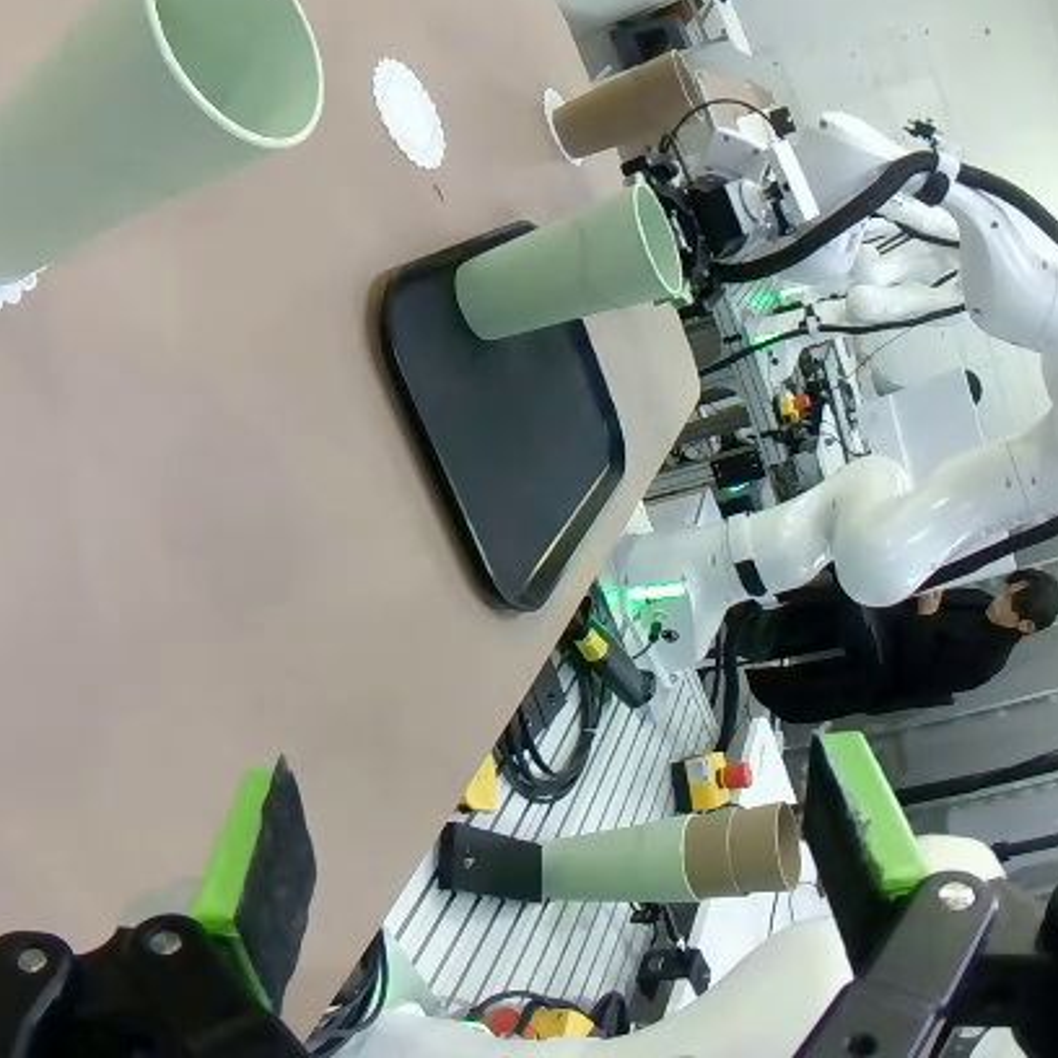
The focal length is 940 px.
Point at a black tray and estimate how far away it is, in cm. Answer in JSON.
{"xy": [514, 421], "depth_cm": 77.8}
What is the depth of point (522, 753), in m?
0.913
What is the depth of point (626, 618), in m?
1.158
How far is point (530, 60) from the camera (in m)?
1.093
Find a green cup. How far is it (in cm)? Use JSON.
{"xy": [584, 265], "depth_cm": 66.3}
